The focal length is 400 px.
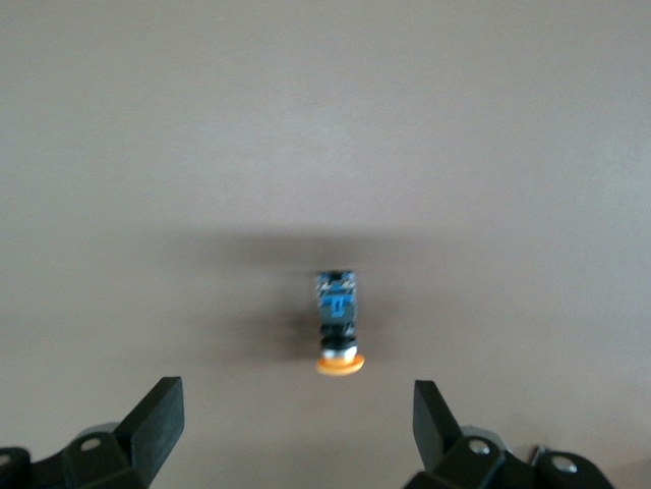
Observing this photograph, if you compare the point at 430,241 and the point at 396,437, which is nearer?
the point at 430,241

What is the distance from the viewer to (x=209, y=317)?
0.336m

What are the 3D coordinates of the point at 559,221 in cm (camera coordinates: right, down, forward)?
(20.2, -2.1, 34.1)

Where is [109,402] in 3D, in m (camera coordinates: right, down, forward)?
(-0.191, 0.137, 0.340)

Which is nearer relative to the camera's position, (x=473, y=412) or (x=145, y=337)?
(x=145, y=337)

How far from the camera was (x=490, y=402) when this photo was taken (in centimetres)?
35.9

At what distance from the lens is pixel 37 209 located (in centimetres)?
31.7

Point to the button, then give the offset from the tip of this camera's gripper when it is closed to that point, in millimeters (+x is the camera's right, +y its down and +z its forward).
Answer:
(338, 330), offset (19, 7, 149)

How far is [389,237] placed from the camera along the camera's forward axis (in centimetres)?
33.5

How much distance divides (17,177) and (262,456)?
12.33 inches

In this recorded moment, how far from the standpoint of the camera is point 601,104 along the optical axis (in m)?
0.329

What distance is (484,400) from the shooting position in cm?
35.9

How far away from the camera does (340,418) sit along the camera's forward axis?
354 millimetres

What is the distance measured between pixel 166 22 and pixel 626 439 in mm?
547

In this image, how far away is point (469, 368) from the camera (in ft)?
1.161

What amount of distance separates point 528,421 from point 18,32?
538 millimetres

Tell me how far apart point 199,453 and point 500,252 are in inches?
12.66

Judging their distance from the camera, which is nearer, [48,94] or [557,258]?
[48,94]
